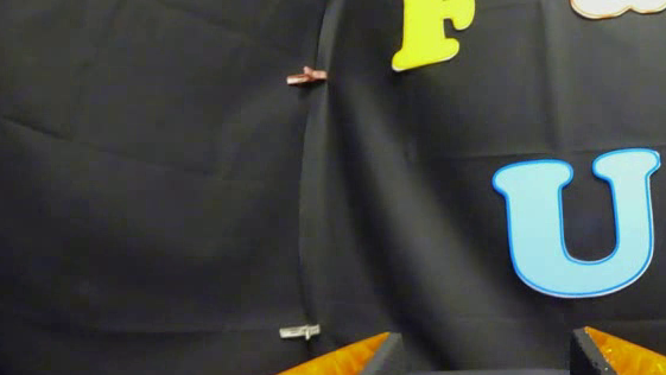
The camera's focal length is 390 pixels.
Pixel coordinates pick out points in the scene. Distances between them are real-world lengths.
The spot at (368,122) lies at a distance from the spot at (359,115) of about 4 cm.
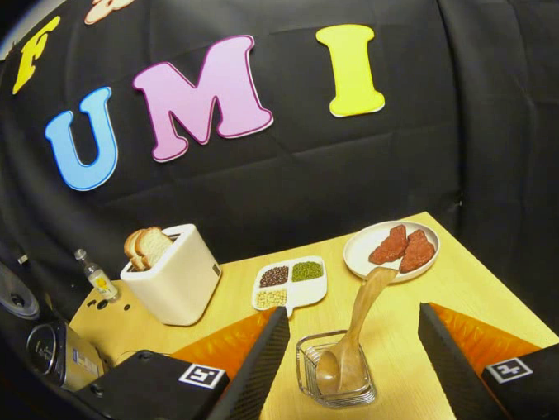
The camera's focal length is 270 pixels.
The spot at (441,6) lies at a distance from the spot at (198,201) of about 110 cm.
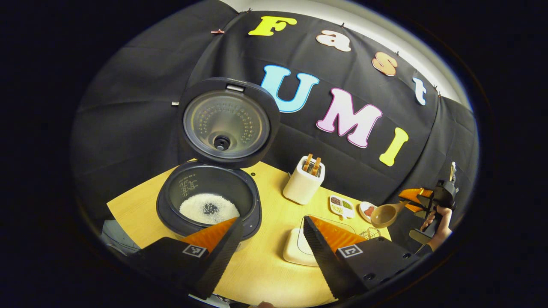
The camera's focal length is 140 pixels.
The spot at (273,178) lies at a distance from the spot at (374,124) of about 70 cm.
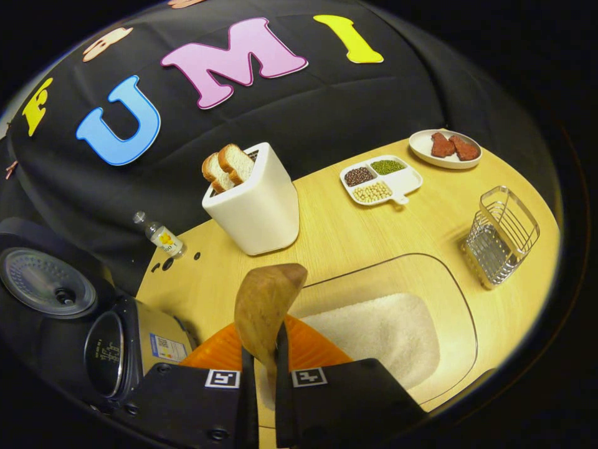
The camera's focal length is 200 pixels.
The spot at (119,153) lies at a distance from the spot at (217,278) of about 60 cm.
